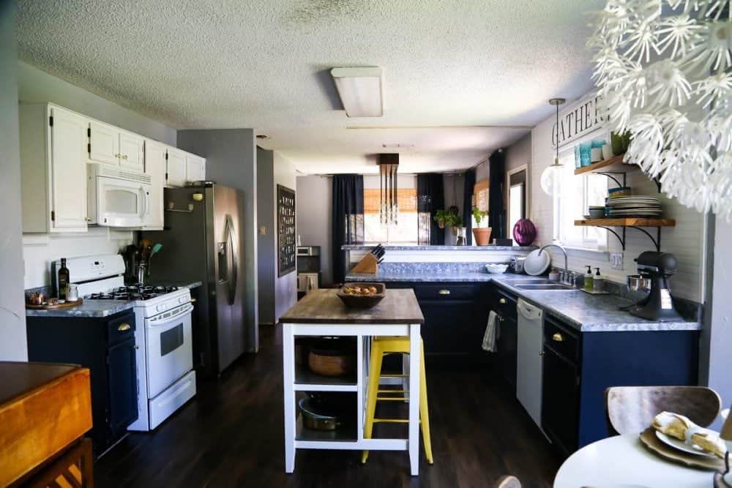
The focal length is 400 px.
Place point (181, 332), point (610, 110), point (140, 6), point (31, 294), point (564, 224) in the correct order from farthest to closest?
point (564, 224) → point (181, 332) → point (31, 294) → point (140, 6) → point (610, 110)

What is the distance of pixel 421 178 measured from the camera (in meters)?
8.23

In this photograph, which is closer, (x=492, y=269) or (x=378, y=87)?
(x=378, y=87)

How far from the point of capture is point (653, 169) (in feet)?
3.23

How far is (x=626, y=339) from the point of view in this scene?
2055mm

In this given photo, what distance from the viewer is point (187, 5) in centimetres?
192

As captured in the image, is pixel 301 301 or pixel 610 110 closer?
pixel 610 110

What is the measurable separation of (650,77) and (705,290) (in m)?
1.66

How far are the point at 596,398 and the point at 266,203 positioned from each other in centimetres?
429

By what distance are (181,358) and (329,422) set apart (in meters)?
1.43

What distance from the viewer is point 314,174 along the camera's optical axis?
27.1 ft

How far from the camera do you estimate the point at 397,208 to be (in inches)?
323

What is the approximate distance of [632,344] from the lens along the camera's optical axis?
6.75 feet

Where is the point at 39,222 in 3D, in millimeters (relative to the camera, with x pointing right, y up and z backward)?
(-1943, 131, -2387)

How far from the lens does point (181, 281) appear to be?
3508 millimetres

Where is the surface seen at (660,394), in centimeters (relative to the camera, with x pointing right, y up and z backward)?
(107, -55, -146)

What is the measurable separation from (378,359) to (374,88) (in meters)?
1.89

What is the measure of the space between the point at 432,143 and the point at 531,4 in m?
3.24

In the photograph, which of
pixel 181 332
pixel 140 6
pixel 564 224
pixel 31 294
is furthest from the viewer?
pixel 564 224

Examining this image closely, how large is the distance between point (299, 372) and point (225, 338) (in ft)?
5.38

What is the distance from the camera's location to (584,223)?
2.75 metres

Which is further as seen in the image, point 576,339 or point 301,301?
point 301,301

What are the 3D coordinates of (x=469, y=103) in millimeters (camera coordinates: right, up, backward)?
(878, 1191, -3402)
